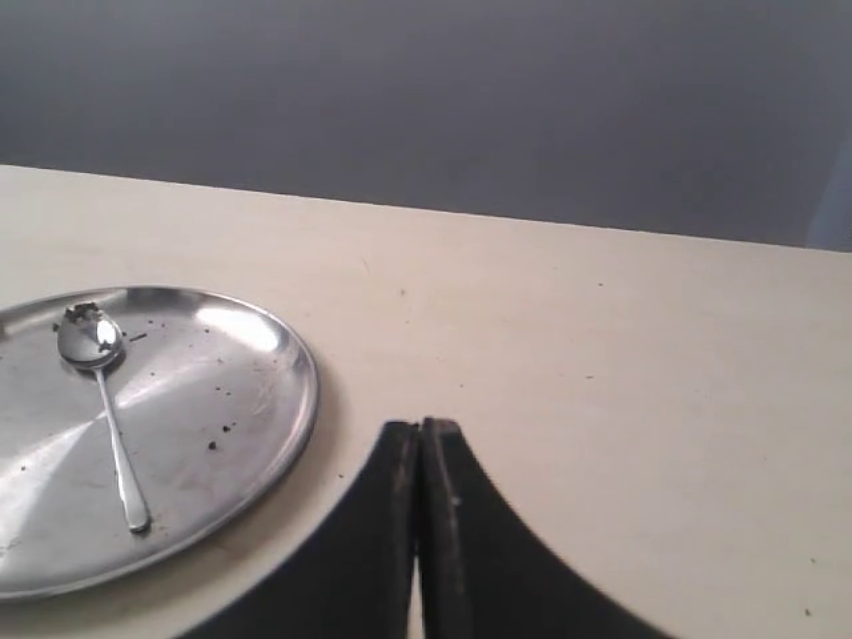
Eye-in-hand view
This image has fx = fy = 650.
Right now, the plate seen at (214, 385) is 32 centimetres from the gripper tips.
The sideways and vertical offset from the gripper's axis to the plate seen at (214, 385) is 13 centimetres left and 13 centimetres down.
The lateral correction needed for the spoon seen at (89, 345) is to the left.
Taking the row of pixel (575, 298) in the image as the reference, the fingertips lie below it.
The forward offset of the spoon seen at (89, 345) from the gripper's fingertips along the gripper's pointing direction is 30 centimetres.
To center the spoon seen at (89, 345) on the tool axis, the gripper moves 22 centimetres left and 11 centimetres down.
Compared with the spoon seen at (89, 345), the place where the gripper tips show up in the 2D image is lower.
